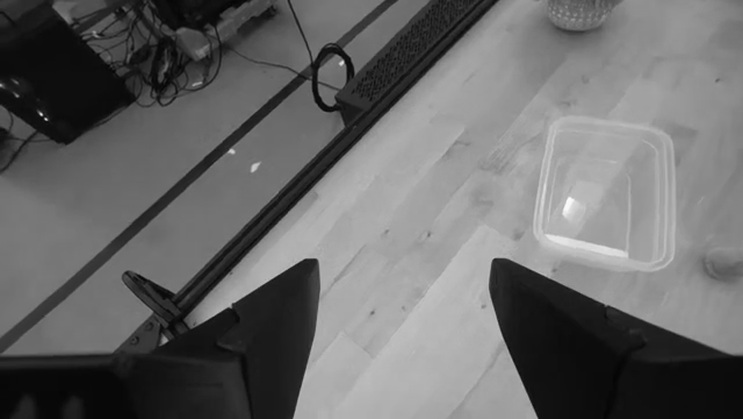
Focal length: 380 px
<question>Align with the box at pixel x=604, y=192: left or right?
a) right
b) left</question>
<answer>a) right</answer>
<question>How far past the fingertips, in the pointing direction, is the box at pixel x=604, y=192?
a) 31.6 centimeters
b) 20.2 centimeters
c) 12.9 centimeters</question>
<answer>a) 31.6 centimeters</answer>
